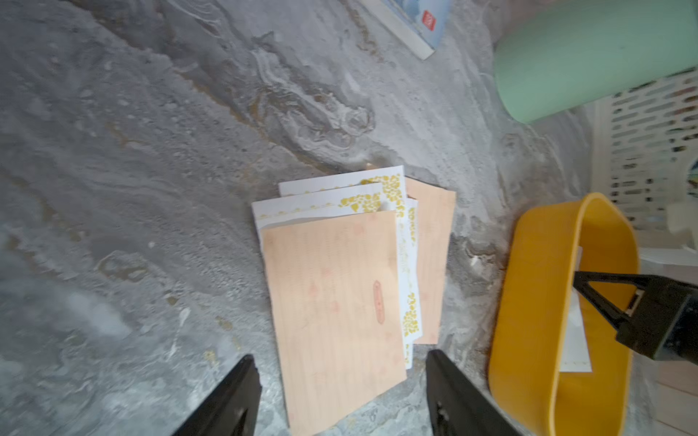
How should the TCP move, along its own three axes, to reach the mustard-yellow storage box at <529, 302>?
0.187 m right, then 0.088 m down, then 0.122 m forward

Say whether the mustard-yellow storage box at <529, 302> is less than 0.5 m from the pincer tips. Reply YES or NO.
YES

